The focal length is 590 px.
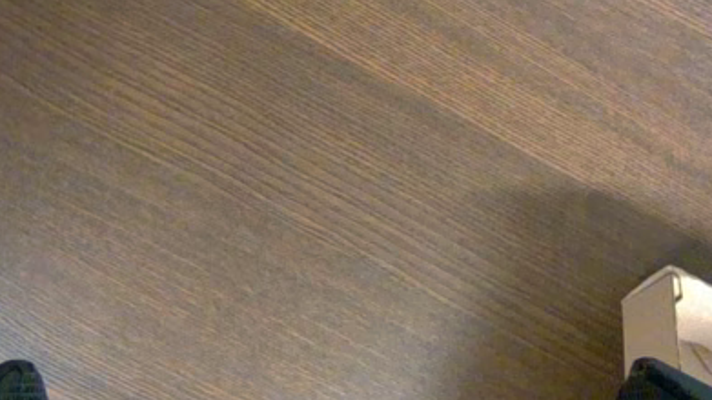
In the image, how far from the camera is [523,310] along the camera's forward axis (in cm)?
36.6

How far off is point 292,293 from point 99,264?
0.113 m

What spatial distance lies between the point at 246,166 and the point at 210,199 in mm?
29

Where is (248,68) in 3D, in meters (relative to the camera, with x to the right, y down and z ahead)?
(-0.064, -0.079, 0.350)

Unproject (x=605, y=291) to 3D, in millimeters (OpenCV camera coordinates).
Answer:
(155, 57, 371)

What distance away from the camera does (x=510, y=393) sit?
1.197 feet

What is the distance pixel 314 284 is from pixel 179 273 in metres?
0.079

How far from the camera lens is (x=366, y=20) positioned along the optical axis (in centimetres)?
35.8

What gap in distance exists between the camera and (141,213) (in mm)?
343

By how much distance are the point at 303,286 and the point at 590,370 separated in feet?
0.607

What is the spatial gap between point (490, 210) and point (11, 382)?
310mm

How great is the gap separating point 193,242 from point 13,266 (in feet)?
0.339

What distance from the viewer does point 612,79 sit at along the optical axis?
373mm

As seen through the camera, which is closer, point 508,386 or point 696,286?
point 696,286

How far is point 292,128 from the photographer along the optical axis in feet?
1.157

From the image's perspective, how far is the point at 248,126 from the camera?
0.350 metres

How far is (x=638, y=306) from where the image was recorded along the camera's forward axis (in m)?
0.352

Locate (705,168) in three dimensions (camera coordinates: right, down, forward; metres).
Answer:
(0.223, -0.021, 0.379)

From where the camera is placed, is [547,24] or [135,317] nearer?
[135,317]

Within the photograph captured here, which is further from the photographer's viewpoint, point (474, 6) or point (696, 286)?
point (474, 6)

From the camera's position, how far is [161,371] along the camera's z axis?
0.344 meters
